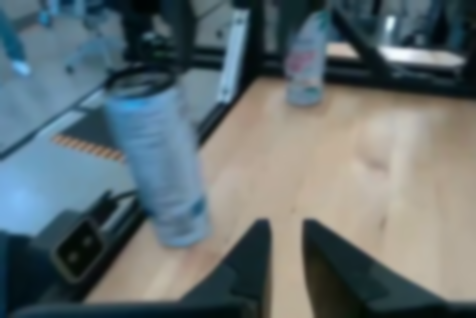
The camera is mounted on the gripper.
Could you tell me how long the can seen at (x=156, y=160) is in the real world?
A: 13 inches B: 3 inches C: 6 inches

C

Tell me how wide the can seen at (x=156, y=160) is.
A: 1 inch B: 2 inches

B

